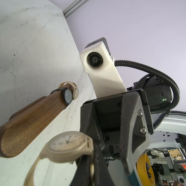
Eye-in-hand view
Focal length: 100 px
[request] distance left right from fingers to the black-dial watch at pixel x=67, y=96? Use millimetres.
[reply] left by 73 millimetres
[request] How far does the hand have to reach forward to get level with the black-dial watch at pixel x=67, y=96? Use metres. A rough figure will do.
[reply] 0.19 metres
